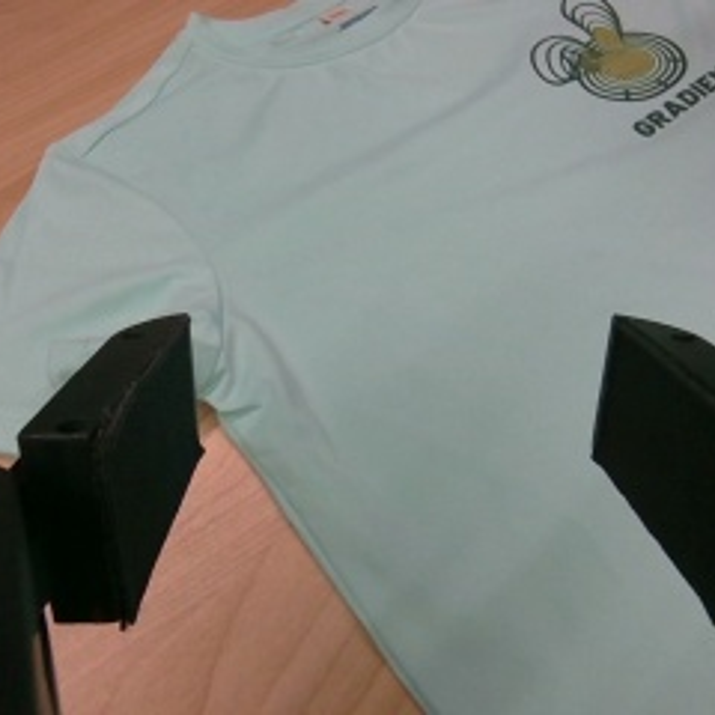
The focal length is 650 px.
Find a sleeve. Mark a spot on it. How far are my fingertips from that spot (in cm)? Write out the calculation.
Where the fingertips would meet: at (403, 369), depth: about 11.2 cm
Sleeve: at (93, 266), depth: about 24.9 cm
Ahead = object depth - fingertip depth = 24.9 - 11.2 = 13.7 cm
Right of the fingertips: about -10.7 cm
Down from the fingertips: about -3.7 cm
Straight-line distance = sqrt(ahead^2 + right^2 + down^2) = sqrt(13.7^2 + (-10.7)^2 + (-3.7)^2) = 17.8 cm
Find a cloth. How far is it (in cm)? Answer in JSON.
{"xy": [400, 183], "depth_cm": 26.1}
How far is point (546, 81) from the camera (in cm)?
28.7
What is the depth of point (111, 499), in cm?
7.3
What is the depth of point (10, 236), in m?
0.26
